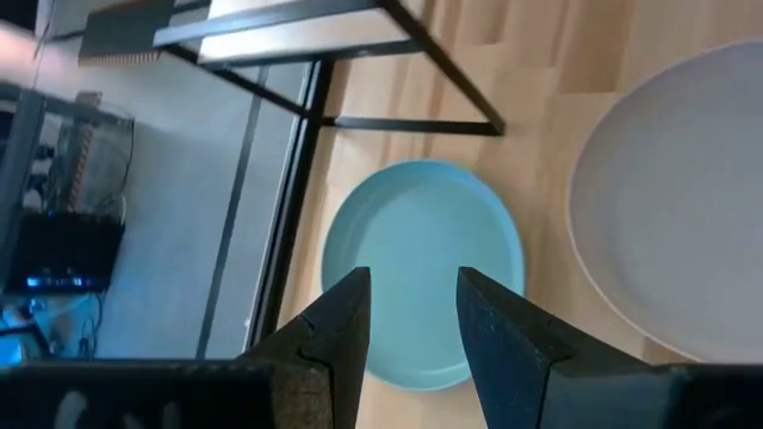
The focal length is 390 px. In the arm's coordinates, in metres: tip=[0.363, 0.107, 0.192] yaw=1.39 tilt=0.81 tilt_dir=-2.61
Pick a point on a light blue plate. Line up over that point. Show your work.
Light blue plate: pixel (417, 227)
Going straight down, the gripper lands at: (559, 298)
Offset right in the image ~ -0.108 m
Offset up in the image ~ 0.064 m
Image right, in the arm's axes = (cos(yaw), sin(yaw)) = (cos(1.39), sin(1.39)) = (0.180, 0.984)
Image up, in the arm's axes = (-sin(yaw), cos(yaw)) = (-0.984, 0.180)
Move = offset right * image right + offset up * image up = -0.108 * (0.180, 0.984) + 0.064 * (-0.984, 0.180) = (-0.082, -0.095) m
Target = tip + move = (0.363, 0.107) + (-0.082, -0.095) = (0.281, 0.012) m
Length of the move = sqrt((-0.082)**2 + (-0.095)**2) = 0.125 m
Lined up already (within 0.02 m)? 0.125 >= 0.02, so no
